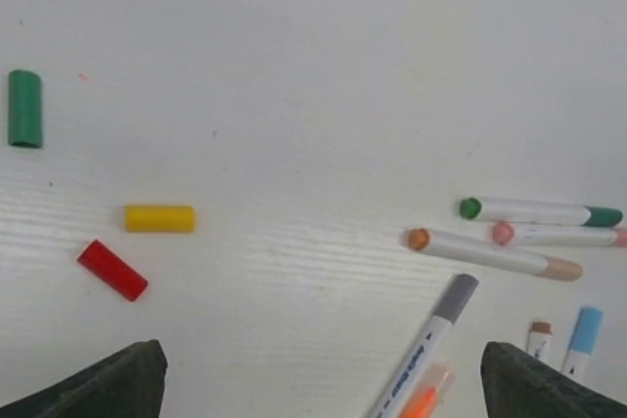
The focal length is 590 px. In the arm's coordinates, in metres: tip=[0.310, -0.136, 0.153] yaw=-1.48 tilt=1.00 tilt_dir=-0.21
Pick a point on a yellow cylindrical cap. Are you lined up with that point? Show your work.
Yellow cylindrical cap: at (142, 219)
Spot straight below the gripper: (209, 334)
Gap right in the image: about -0.032 m
Gap up in the image: about 0.052 m
Image right, in the arm's axes = (cos(yaw), sin(yaw)) = (cos(-1.48), sin(-1.48)) = (0.091, -0.996)
Image up, in the arm's axes = (-sin(yaw), cos(yaw)) = (0.996, 0.091)
Move = gap right * image right + gap up * image up = -0.032 * (0.091, -0.996) + 0.052 * (0.996, 0.091) = (0.049, 0.037) m
New position = tip + move = (0.310, -0.136) + (0.049, 0.037) = (0.359, -0.099) m
Distance to move = sqrt(0.049^2 + 0.037^2) = 0.061 m
Lined up (within 0.02 m)? 0.061 >= 0.02, so no
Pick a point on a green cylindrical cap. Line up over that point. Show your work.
Green cylindrical cap: at (23, 81)
Spot straight below the gripper: (209, 334)
Gap right in the image: about -0.081 m
Gap up in the image: about 0.107 m
Image right, in the arm's axes = (cos(yaw), sin(yaw)) = (cos(-1.48), sin(-1.48)) = (0.091, -0.996)
Image up, in the arm's axes = (-sin(yaw), cos(yaw)) = (0.996, 0.091)
Move = gap right * image right + gap up * image up = -0.081 * (0.091, -0.996) + 0.107 * (0.996, 0.091) = (0.099, 0.090) m
New position = tip + move = (0.310, -0.136) + (0.099, 0.090) = (0.409, -0.046) m
Distance to move = sqrt(0.099^2 + 0.090^2) = 0.134 m
Lined up already (within 0.02 m)? 0.134 >= 0.02, so no
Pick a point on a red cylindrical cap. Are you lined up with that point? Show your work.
Red cylindrical cap: at (109, 268)
Spot straight below the gripper: (209, 334)
Gap right in the image: about -0.046 m
Gap up in the image: about 0.029 m
Image right, in the arm's axes = (cos(yaw), sin(yaw)) = (cos(-1.48), sin(-1.48)) = (0.091, -0.996)
Image up, in the arm's axes = (-sin(yaw), cos(yaw)) = (0.996, 0.091)
Move = gap right * image right + gap up * image up = -0.046 * (0.091, -0.996) + 0.029 * (0.996, 0.091) = (0.025, 0.048) m
New position = tip + move = (0.310, -0.136) + (0.025, 0.048) = (0.335, -0.088) m
Distance to move = sqrt(0.025^2 + 0.048^2) = 0.054 m
Lined up (within 0.02 m)? 0.054 >= 0.02, so no
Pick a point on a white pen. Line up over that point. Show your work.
White pen: at (406, 378)
Spot straight below the gripper: (209, 334)
Gap right in the image: about 0.105 m
Gap up in the image: about -0.026 m
Image right, in the arm's axes = (cos(yaw), sin(yaw)) = (cos(-1.48), sin(-1.48)) = (0.091, -0.996)
Image up, in the arm's axes = (-sin(yaw), cos(yaw)) = (0.996, 0.091)
Move = gap right * image right + gap up * image up = 0.105 * (0.091, -0.996) + (-0.026) * (0.996, 0.091) = (-0.016, -0.107) m
New position = tip + move = (0.310, -0.136) + (-0.016, -0.107) = (0.294, -0.243) m
Distance to move = sqrt((-0.016)^2 + (-0.107)^2) = 0.108 m
Lined up already (within 0.02 m)? 0.108 >= 0.02, so no
